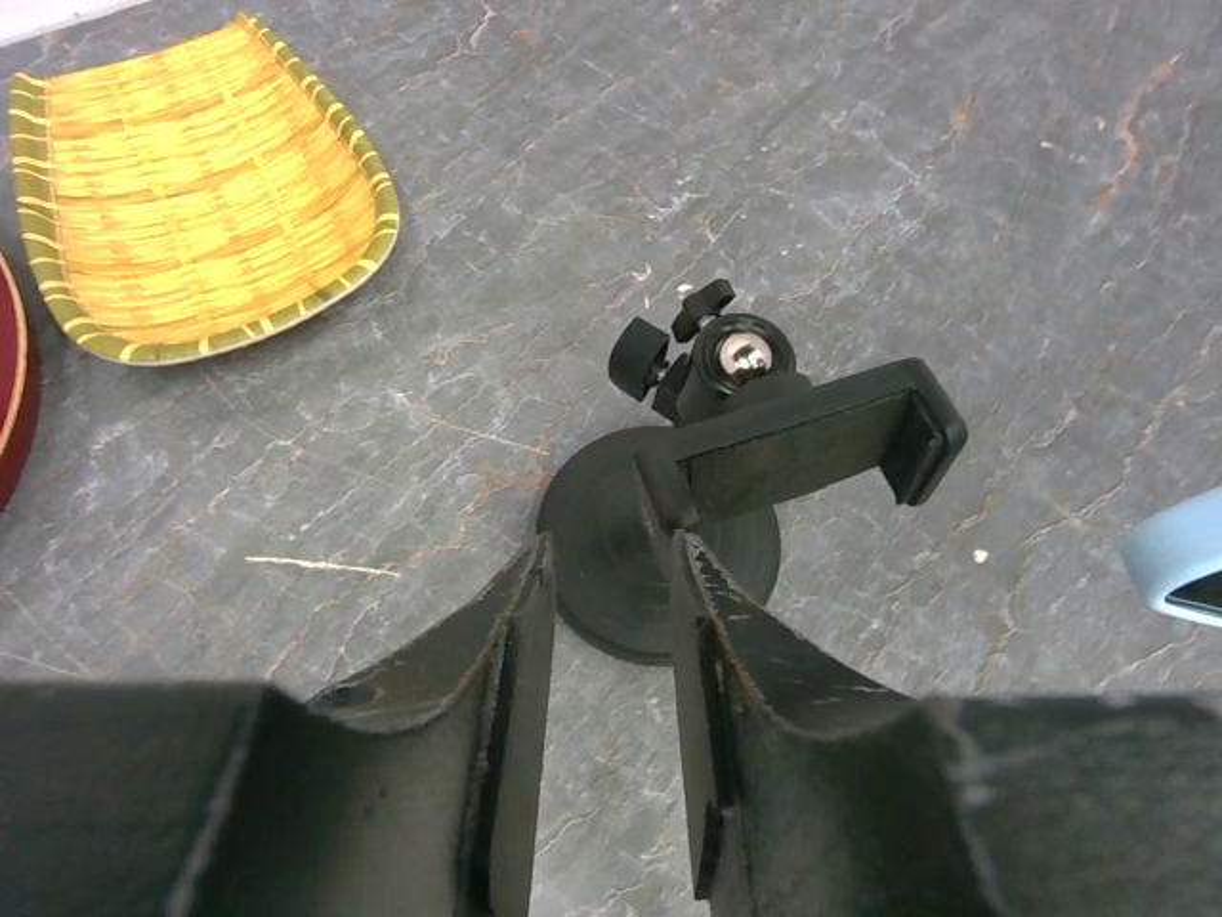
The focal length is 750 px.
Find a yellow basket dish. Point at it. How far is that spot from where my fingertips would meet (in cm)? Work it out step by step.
Where the fingertips would meet: at (613, 554), depth ≈ 14.9 cm
Yellow basket dish: at (205, 199), depth ≈ 40.0 cm
Forward = object depth - fingertip depth = 40.0 - 14.9 = 25.1 cm
Right of the fingertips ≈ -22.3 cm
Down from the fingertips ≈ -15.9 cm
Straight-line distance = √(forward² + right² + down²) = √(25.1² + (-22.3)² + (-15.9)²) = 37.1 cm
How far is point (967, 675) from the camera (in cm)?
33.9
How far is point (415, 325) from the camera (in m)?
0.389
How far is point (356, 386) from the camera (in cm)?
37.3
